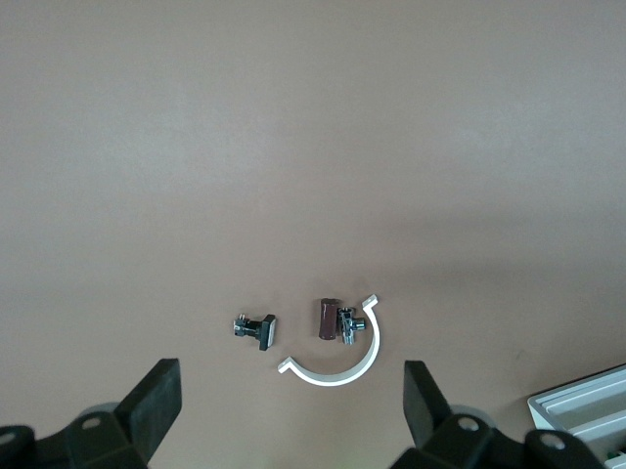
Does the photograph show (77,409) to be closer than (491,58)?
No

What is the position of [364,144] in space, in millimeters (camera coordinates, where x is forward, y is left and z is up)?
(575, -73, 144)

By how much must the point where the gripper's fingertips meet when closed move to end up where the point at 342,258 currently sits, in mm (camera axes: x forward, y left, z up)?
(439, -53, 31)

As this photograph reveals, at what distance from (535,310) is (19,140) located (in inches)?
33.74

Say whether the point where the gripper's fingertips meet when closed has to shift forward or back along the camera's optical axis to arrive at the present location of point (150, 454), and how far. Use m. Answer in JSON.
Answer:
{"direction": "back", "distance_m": 0.030}

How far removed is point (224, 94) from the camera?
22.12 inches

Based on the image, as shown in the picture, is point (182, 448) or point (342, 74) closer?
point (342, 74)

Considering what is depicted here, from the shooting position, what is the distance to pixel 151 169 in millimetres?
579

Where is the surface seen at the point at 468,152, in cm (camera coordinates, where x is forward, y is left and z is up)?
(57.9, -23.3, 13.2)

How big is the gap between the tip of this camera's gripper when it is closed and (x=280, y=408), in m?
0.534

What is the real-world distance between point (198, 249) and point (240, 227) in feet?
0.252

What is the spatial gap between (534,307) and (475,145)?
28.4 cm

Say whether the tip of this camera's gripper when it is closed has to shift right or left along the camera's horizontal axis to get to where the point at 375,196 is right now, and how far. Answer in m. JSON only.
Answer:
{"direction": "right", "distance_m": 0.102}

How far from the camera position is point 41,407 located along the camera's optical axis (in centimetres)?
64.0

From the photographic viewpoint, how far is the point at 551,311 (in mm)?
621

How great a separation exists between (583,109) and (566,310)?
31.8 cm

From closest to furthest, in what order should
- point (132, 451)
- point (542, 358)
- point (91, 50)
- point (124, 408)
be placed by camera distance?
point (132, 451) < point (124, 408) < point (91, 50) < point (542, 358)

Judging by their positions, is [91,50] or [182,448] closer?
[91,50]

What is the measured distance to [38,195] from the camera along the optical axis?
0.584m

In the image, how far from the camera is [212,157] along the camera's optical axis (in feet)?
1.893

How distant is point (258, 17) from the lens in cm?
54.5

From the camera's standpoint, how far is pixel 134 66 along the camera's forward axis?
554mm

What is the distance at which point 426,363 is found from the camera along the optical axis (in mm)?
633

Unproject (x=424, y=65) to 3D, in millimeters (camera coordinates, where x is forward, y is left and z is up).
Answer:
(558, -161, 256)

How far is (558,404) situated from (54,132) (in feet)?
2.983

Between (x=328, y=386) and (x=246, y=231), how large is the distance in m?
0.294

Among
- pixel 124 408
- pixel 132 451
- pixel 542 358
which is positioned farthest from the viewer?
pixel 542 358
